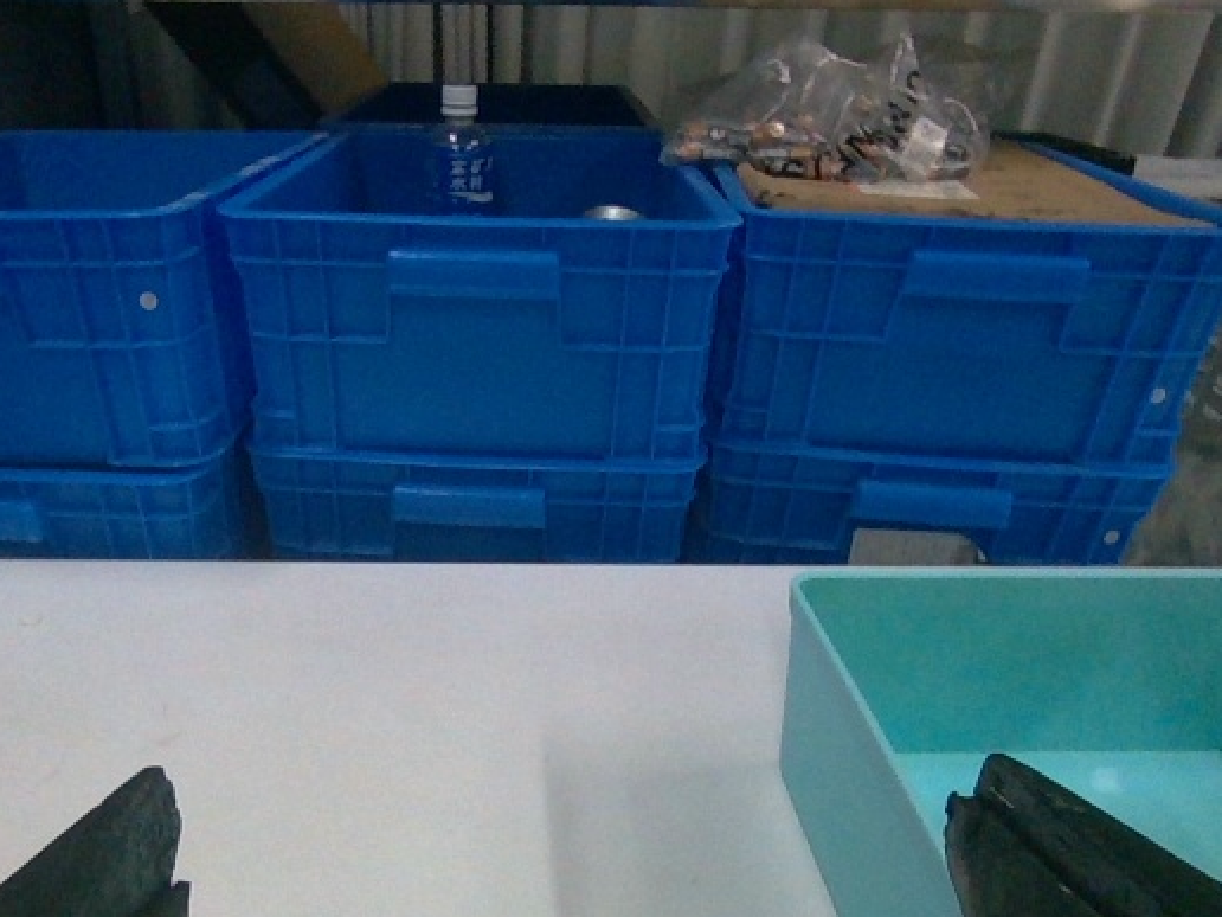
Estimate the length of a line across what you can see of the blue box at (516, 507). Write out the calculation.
Actual size ≈ 29.2 cm
Opposite edges: (266, 499), (685, 513)
Size in pixels = sqrt((685 - 266)^2 + (513 - 499)^2) = 419 px
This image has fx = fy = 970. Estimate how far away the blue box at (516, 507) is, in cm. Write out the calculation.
Depth = focal length * actual size / size in pixels = 970 * 29.2 / 419 = 67.6 cm
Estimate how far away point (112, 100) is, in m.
1.17
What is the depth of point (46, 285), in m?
0.56
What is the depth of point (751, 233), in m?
0.60
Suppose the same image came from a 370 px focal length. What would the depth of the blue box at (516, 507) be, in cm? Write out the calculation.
Depth = focal length * actual size / size in pixels = 370 * 29.2 / 419 = 25.8 cm
